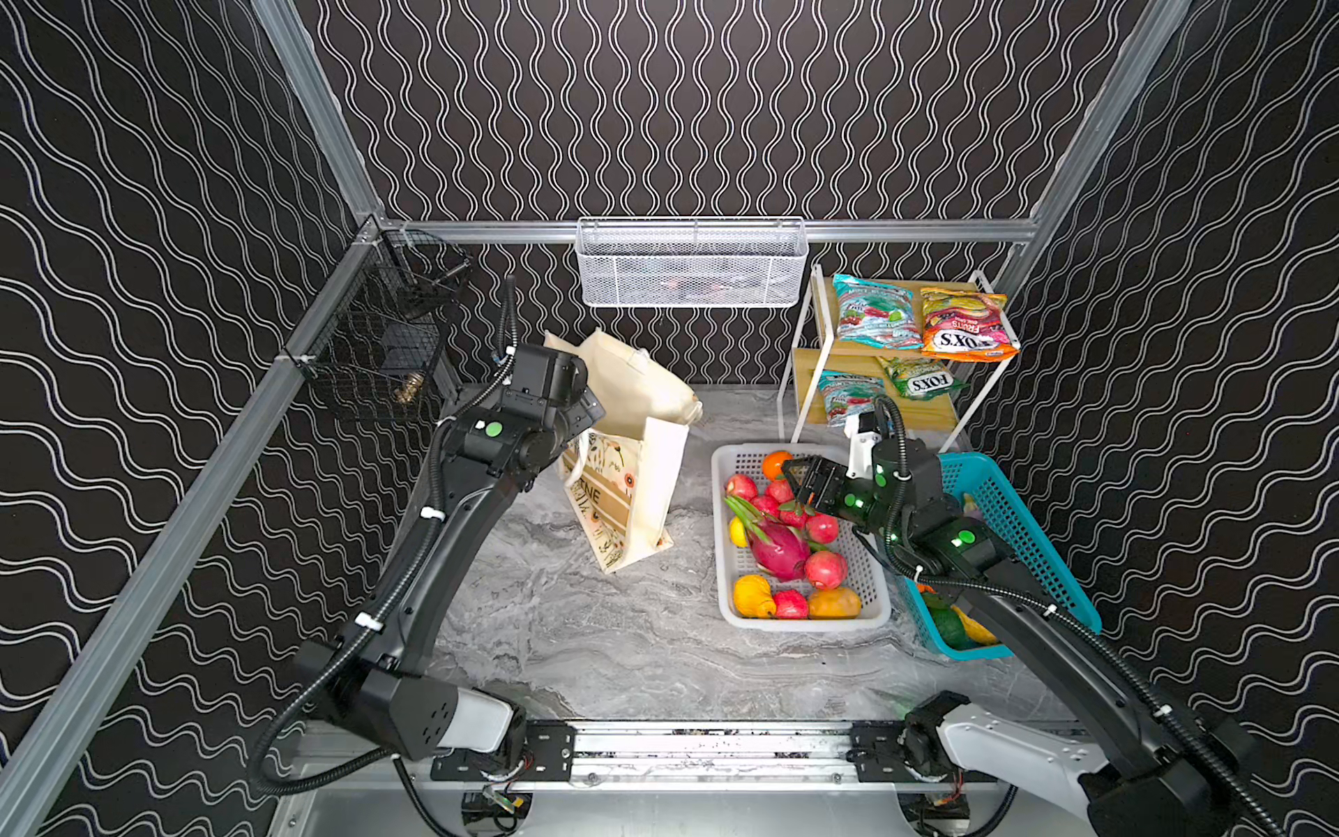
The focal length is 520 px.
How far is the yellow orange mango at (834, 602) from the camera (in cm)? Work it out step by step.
Endpoints: (807, 602), (860, 602)
Actual span ≈ 8.4 cm
Span in the image = 860 − 807 = 53 px
Distance = focal length × actual span / span in the image = 520 × 8.4 / 53 = 82.4 cm
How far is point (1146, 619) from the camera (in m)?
0.720
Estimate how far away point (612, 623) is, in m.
0.883
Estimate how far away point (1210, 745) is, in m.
0.390
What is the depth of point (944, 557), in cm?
51.8
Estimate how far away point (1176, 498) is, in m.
0.677
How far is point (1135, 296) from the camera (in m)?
0.750
